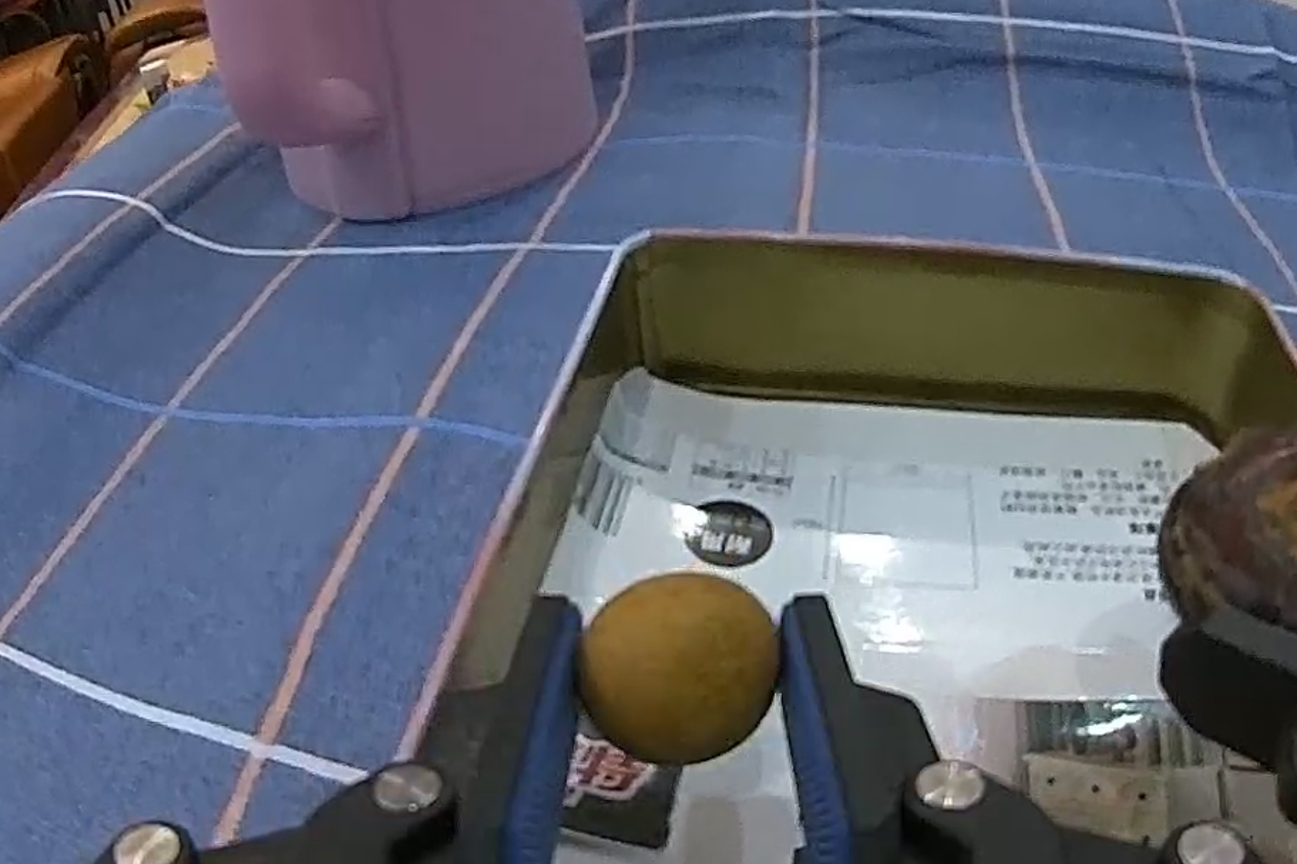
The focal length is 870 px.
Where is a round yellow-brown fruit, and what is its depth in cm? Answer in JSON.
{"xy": [684, 659], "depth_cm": 10.3}
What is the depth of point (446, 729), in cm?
9.1
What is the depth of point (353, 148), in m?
0.294
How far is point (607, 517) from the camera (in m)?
0.182
